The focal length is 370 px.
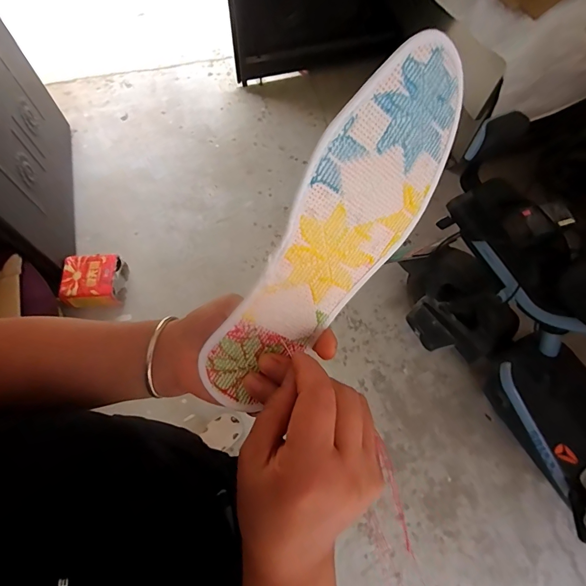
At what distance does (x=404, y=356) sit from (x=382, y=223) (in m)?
1.31

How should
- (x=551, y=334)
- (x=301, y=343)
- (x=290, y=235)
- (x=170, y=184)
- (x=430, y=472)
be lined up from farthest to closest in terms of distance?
(x=170, y=184) → (x=430, y=472) → (x=551, y=334) → (x=301, y=343) → (x=290, y=235)

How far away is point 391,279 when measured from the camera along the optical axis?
1614mm

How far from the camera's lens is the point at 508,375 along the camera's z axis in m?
1.12

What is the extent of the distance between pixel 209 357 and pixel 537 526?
1.49 metres

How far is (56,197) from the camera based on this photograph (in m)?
1.40

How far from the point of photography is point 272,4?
5.565 feet

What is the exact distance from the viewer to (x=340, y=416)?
0.662 feet

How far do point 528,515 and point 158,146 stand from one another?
213.0cm

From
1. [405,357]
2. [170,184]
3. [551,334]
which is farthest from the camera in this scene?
[170,184]

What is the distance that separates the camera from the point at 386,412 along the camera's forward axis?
1.36 m

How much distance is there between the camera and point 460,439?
1328 mm

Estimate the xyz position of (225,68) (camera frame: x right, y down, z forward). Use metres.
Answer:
(-0.373, -1.242, 2.031)

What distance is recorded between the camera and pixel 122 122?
1.82 m

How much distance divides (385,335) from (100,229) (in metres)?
1.27

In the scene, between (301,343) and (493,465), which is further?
(493,465)

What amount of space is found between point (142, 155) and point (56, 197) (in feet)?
1.64

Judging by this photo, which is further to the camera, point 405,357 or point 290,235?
point 405,357

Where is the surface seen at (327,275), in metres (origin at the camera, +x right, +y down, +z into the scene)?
(0.022, -0.011, 0.232)

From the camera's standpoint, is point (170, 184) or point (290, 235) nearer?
point (290, 235)

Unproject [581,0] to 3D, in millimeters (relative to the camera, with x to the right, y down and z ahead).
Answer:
(883, -898, 1128)

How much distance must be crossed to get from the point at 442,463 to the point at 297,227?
1.37 m

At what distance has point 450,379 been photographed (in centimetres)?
141.2
